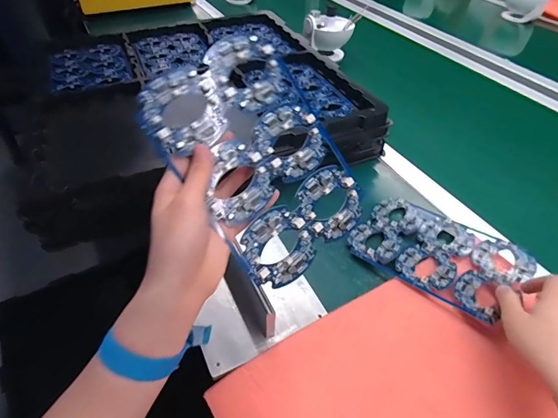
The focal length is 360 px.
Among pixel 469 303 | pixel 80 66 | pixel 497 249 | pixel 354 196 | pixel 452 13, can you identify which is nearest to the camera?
pixel 354 196

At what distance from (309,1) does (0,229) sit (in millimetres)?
1427

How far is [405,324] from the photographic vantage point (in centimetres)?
40.2

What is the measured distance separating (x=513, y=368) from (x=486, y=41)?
4.183 feet

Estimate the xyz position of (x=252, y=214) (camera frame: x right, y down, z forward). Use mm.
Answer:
(-23, 5, 313)

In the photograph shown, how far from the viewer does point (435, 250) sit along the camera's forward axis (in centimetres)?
46.0

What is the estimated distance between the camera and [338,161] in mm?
346

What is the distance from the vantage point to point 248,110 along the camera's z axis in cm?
31.2

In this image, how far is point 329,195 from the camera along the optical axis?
341mm

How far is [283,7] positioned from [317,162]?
1337 mm

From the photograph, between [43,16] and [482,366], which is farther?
[43,16]

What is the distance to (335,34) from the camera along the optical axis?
2.755 ft

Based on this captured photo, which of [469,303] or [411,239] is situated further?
[411,239]

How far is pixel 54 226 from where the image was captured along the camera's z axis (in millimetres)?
433

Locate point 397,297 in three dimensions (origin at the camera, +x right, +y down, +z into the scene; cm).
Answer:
(13.7, 10.3, 41.6)

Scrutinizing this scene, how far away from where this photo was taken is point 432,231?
48.8cm

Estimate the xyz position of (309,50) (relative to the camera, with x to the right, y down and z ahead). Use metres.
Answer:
(0.062, -0.319, 0.720)

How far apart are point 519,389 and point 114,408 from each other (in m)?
0.363

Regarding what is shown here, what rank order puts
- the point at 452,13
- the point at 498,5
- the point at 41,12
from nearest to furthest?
the point at 41,12, the point at 498,5, the point at 452,13

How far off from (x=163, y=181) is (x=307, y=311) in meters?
0.223

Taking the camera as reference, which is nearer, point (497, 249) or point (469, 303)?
point (469, 303)

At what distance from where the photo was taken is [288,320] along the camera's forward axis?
0.397 meters

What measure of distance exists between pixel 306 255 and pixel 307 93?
37.8 cm
